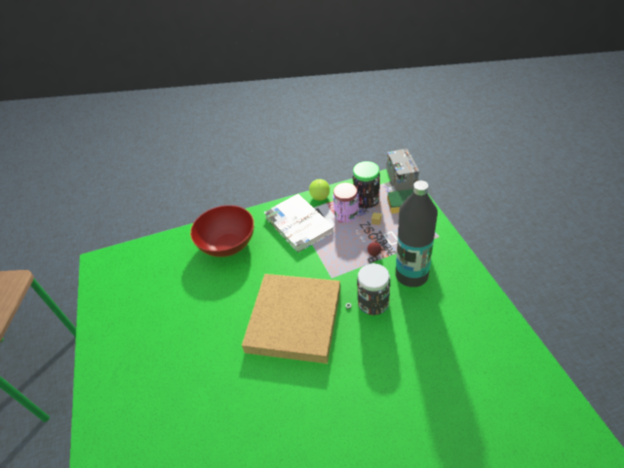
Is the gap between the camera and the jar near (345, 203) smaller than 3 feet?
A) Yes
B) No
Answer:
B
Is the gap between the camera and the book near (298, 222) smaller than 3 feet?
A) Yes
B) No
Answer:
B
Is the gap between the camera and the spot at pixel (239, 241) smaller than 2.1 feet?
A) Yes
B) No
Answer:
B
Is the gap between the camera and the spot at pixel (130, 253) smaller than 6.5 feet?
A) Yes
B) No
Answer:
A
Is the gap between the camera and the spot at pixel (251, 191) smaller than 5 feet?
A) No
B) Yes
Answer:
A
